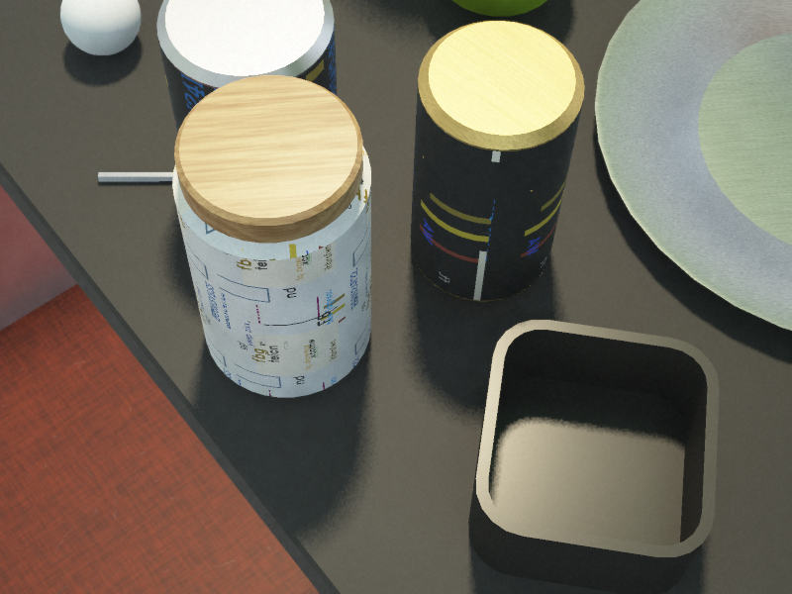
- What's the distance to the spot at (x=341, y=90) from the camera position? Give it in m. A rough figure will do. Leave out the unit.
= 0.67
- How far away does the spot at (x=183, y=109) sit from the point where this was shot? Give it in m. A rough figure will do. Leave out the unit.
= 0.56
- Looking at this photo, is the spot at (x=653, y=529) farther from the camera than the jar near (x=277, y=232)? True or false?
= true
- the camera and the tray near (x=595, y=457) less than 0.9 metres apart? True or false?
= true
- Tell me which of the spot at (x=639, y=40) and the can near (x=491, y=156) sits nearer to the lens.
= can near (x=491, y=156)
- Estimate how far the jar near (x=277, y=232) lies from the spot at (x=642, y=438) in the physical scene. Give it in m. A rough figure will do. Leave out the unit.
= 0.20
